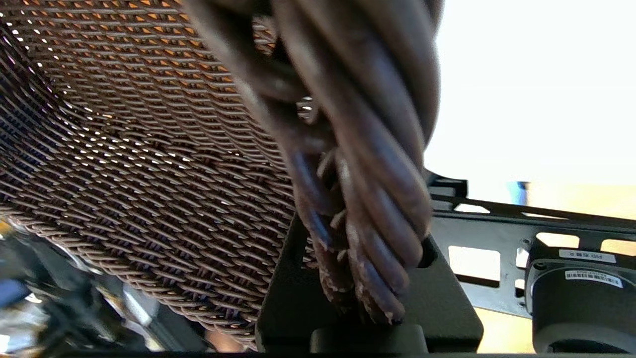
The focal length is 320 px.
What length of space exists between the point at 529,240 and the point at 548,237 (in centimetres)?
1.6

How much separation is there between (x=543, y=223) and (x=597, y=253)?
0.160ft

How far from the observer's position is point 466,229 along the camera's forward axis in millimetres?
342

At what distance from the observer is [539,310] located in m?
0.288

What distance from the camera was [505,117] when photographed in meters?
0.299

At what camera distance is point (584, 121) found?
0.273m

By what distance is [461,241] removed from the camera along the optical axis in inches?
13.89

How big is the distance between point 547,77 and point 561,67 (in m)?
0.011

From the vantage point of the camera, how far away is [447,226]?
0.350m

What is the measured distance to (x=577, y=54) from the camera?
0.254m

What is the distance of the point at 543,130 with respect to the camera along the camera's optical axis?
0.289m

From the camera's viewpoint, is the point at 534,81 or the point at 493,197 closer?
the point at 534,81

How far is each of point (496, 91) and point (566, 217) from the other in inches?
5.39

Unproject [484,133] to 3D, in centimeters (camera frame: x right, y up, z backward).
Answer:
(16.3, 4.7, -31.3)

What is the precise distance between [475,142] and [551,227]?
0.106 metres

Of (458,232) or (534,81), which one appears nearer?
(534,81)

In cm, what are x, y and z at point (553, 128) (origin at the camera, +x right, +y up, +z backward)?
(21.1, 4.7, -28.5)

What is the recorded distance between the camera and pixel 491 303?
385mm

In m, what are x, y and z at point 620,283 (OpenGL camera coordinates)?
(0.256, -0.087, -0.271)

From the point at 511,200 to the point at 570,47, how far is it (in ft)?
0.489
